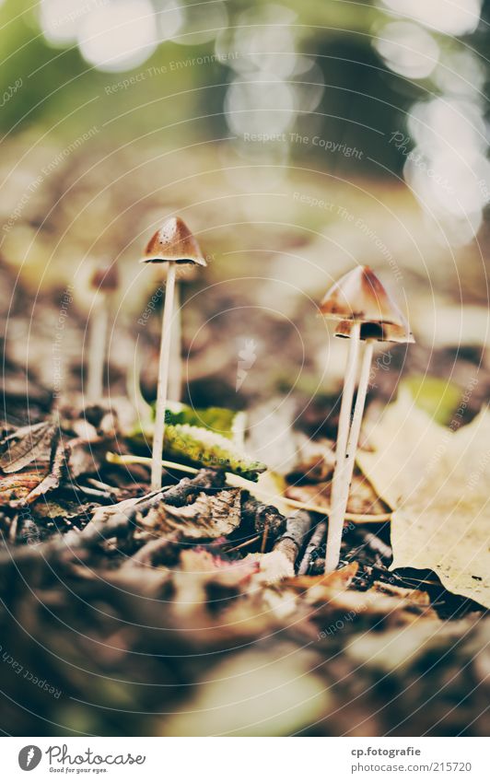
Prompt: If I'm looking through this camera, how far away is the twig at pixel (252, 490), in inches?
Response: 9.1 inches

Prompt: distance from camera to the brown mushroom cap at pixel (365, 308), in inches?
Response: 8.3 inches

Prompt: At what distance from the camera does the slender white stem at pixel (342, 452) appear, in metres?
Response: 0.230 metres

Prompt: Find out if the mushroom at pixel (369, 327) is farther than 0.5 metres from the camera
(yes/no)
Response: no

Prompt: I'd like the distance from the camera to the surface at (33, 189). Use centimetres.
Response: 23.3 centimetres

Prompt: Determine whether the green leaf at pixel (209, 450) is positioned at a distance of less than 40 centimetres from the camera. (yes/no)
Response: yes

